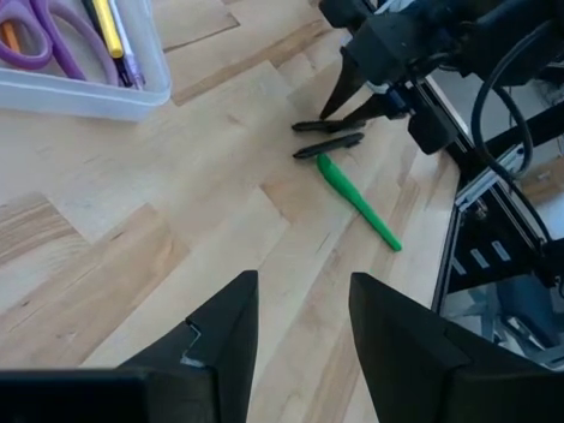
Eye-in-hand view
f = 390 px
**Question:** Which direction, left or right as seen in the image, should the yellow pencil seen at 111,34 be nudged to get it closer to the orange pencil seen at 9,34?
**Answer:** left

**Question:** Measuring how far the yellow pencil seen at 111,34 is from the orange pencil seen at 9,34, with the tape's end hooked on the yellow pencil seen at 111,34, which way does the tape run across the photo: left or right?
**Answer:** left

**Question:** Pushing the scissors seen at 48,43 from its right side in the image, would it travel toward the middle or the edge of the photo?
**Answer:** the edge

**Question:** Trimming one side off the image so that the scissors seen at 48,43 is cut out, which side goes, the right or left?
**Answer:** left

